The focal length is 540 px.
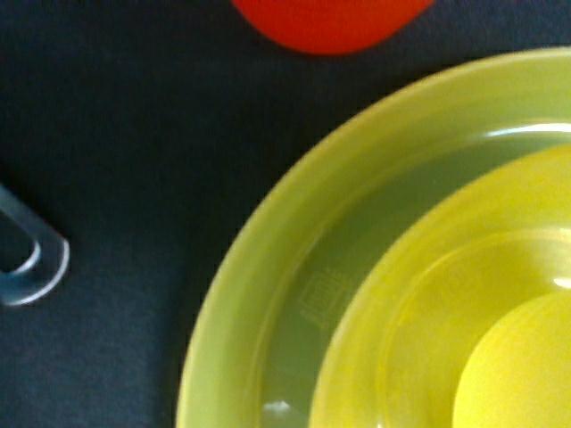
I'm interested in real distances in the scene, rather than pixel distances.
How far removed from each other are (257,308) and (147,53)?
7.6cm

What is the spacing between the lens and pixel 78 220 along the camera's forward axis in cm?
15.0

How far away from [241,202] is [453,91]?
62 millimetres

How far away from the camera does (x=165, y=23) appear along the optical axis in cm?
14.9

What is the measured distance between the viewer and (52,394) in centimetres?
15.1

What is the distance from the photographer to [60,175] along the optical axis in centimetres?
15.0

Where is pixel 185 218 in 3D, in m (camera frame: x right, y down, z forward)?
(-0.028, 0.001, 0.149)

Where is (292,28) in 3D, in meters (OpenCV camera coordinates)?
(0.001, -0.048, 0.140)

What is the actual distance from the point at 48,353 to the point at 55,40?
0.086 m

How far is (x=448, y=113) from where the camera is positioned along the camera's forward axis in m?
0.137

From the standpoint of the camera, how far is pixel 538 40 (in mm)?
146

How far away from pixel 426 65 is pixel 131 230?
92 millimetres

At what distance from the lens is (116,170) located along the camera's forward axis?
15.0cm

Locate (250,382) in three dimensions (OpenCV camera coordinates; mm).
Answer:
(-10, 45, 147)

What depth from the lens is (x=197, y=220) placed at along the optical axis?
0.149 m

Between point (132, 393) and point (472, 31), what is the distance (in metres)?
0.135

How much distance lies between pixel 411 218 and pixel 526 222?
0.028 m

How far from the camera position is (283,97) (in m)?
0.148
